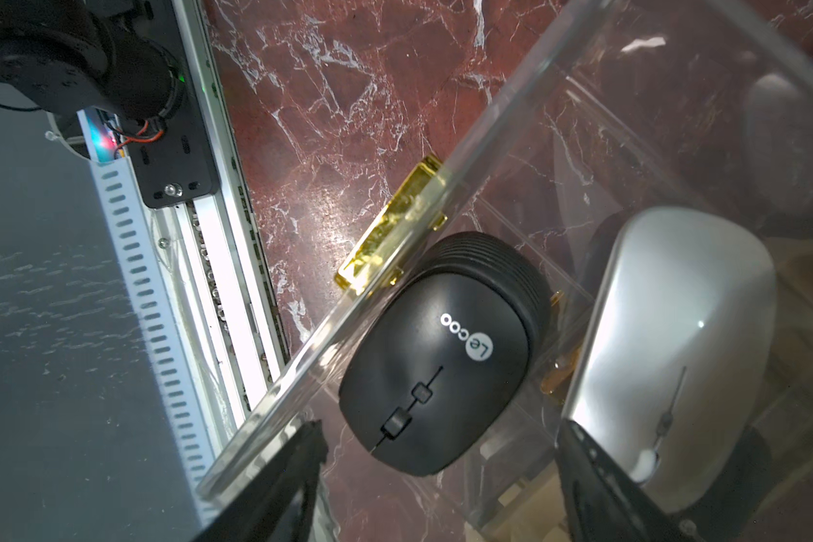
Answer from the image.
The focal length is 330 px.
Prompt: What's the camera's distance to the black mouse seen at (434, 375)?
Response: About 4.6 in

Prompt: What's the actual width across the black mouse seen at (434, 375)?
Response: About 2.2 in

Prompt: I want to know how far the silver mouse seen at (666, 380) is from the camera.
Response: About 4.4 in

Prompt: What's the physical length of the black mouse seen at (434, 375)?
Response: About 3.8 in

